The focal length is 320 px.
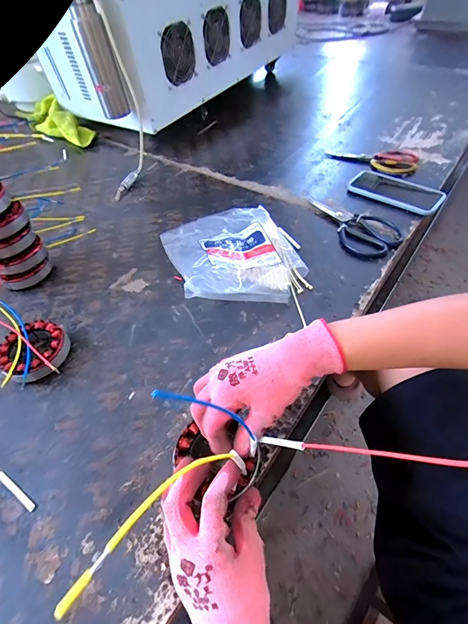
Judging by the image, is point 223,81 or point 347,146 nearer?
point 347,146

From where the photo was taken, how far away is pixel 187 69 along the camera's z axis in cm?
80.2

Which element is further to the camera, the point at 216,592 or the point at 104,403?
the point at 104,403

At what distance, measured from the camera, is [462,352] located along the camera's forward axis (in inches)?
10.75

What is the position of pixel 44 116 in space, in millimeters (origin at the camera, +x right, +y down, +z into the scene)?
(-550, -569, 941)

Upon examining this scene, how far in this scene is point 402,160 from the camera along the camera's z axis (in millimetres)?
702

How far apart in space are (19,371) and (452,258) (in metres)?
1.365

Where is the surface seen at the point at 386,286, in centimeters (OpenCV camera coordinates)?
(48.3, -8.1, 102.3)

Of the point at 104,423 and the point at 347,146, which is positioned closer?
the point at 104,423

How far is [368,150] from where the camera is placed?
0.766 m

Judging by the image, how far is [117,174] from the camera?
769 mm

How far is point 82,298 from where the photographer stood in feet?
1.735

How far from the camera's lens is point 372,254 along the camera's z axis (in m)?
0.529

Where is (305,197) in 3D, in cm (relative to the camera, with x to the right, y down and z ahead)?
(14.3, -23.1, 65.1)

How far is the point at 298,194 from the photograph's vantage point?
2.166 feet

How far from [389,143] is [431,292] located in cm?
57.4

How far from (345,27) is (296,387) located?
1.771 meters

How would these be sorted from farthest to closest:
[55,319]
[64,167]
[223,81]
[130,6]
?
[223,81] → [64,167] → [130,6] → [55,319]

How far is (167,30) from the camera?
721mm

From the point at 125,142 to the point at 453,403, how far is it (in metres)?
0.924

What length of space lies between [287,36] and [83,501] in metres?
1.425

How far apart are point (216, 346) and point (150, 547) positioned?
9.14 inches

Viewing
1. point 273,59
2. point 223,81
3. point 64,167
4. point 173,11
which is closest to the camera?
point 173,11
